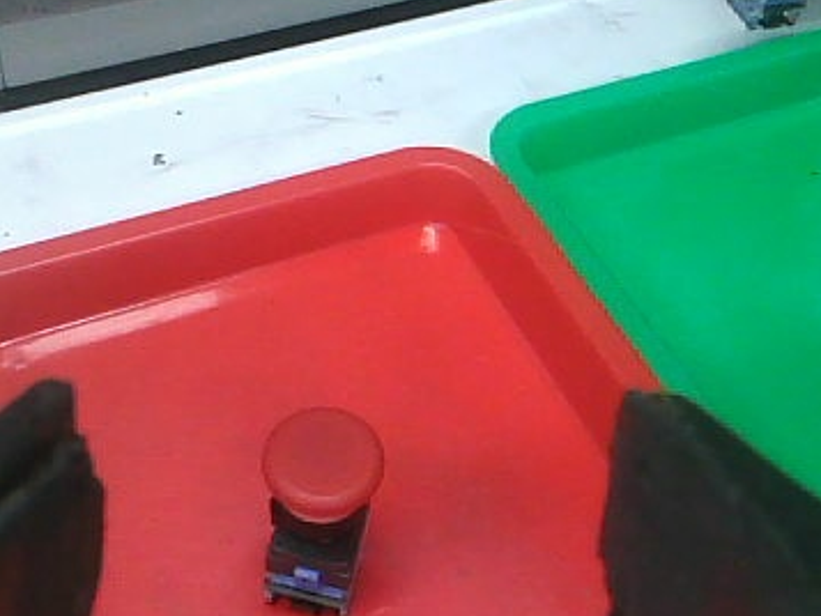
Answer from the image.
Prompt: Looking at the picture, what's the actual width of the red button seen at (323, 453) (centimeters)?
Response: Something like 3.6 centimeters.

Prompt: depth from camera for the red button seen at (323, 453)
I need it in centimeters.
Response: About 34.9 centimeters.

